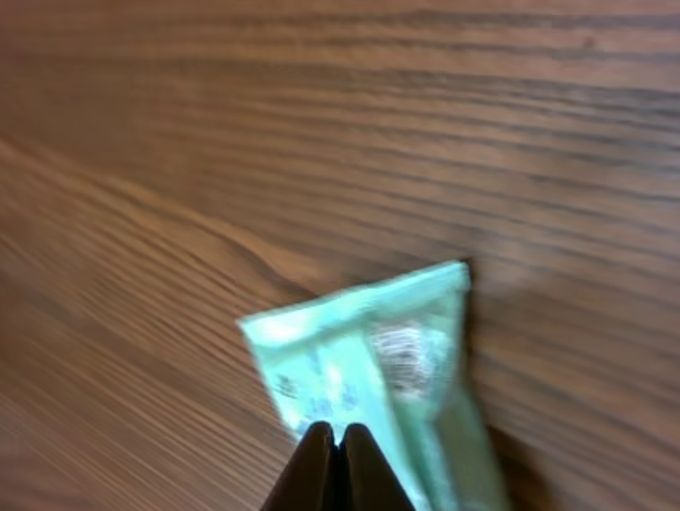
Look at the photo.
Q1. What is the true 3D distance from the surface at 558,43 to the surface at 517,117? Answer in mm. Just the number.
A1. 26

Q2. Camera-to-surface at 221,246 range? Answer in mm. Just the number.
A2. 232

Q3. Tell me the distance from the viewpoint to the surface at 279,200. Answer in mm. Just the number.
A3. 220

